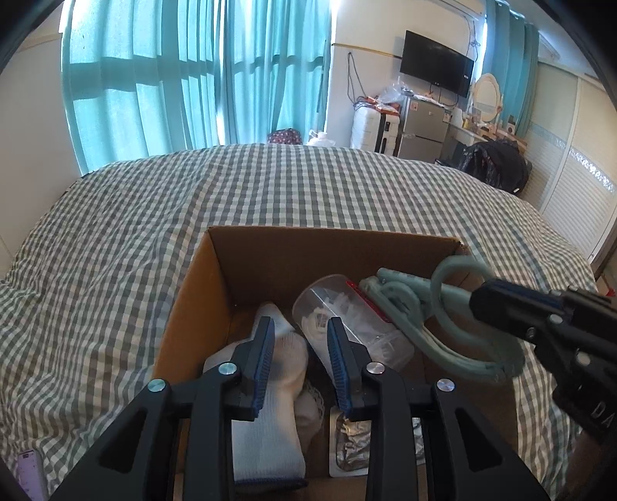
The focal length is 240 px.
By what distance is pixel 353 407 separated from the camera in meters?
0.064

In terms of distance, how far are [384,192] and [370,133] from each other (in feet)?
4.694

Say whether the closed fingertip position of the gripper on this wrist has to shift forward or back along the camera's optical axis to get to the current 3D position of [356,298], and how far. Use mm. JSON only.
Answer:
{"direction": "forward", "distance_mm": 41}

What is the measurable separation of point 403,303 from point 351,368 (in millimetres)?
74

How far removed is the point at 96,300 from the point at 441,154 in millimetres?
2297

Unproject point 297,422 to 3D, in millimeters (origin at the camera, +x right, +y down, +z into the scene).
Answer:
(-1, 115, 144)

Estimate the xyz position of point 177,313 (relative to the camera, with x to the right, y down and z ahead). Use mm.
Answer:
(-73, 30, 128)

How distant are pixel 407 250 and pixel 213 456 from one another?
0.187 m

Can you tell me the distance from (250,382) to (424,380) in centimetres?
18.4

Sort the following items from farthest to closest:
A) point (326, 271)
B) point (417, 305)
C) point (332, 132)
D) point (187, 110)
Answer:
point (332, 132), point (187, 110), point (326, 271), point (417, 305)

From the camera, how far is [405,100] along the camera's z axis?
4.407 ft

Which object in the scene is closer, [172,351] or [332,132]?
[172,351]

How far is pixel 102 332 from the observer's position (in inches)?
7.31

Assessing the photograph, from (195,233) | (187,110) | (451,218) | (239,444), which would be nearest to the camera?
(239,444)

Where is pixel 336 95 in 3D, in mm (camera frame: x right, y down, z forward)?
(319, -1434, 1629)

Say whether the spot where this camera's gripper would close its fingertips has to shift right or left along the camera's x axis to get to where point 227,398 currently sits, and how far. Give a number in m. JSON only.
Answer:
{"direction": "left", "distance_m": 0.024}

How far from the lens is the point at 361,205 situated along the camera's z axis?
13.93 inches

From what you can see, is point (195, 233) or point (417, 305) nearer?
point (417, 305)

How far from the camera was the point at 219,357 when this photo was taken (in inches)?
5.99

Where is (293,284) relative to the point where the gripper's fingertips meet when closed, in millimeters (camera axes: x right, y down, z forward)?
(-5, -16, 83)

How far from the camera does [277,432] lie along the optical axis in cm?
10.8

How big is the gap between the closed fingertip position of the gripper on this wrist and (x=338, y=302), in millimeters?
51

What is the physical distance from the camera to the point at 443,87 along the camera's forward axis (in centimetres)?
136.5

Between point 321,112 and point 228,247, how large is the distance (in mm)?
2102

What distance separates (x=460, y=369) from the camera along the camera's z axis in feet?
0.322

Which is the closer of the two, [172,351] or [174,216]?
[172,351]

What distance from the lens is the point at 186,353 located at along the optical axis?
133 millimetres
